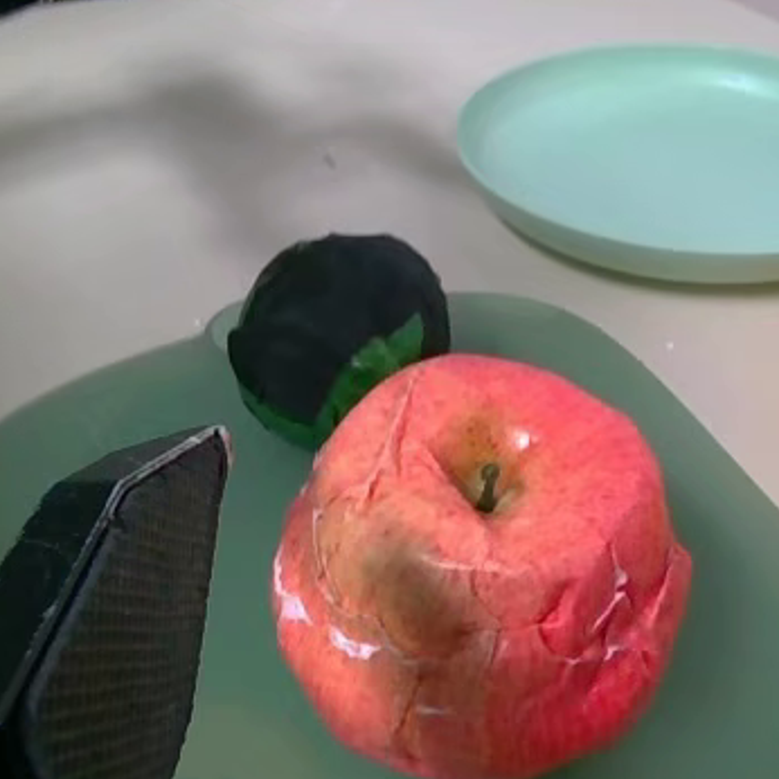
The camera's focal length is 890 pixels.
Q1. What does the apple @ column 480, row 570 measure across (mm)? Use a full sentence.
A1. The estimated width of the apple @ column 480, row 570 is 75 mm.

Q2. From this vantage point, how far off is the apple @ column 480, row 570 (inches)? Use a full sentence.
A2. From the viewpoint of this photo, the apple @ column 480, row 570 is 6 in away.

